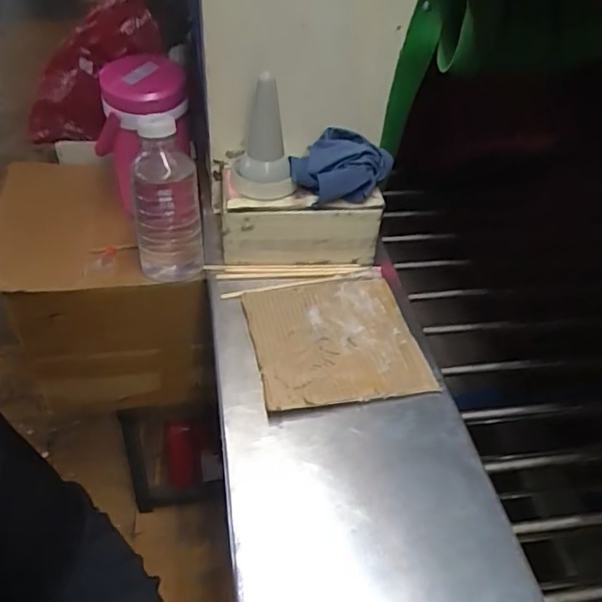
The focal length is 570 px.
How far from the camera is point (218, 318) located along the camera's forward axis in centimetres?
65.9

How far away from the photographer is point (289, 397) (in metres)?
0.561

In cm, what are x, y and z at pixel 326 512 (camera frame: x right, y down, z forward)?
(2.1, 18.0, 48.4)

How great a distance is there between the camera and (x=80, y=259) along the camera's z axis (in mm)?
857

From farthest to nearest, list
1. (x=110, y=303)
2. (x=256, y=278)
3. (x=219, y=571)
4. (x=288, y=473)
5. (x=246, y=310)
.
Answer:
(x=219, y=571) → (x=110, y=303) → (x=256, y=278) → (x=246, y=310) → (x=288, y=473)

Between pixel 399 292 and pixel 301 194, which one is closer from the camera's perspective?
pixel 301 194

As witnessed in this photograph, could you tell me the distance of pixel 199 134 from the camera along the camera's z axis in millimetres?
1110

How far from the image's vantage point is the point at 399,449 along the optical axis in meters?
0.542

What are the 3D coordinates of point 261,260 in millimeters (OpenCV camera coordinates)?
(-50, -51, 723)

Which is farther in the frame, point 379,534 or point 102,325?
point 102,325

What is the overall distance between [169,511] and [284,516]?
2.983 feet

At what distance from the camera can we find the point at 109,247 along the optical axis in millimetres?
875

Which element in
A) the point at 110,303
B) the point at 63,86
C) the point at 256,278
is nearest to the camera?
the point at 256,278

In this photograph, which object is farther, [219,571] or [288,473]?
[219,571]

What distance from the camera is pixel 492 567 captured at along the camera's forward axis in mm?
463

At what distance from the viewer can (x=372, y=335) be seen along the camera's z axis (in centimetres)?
63.9

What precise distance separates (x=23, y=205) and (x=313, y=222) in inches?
19.61

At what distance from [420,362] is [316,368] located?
114 millimetres

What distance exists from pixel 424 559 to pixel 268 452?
0.161 m

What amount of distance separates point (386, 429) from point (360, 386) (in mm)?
51

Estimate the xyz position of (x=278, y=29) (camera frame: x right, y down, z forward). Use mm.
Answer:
(-32, -393, 834)

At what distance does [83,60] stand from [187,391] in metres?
0.580

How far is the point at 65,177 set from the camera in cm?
96.1
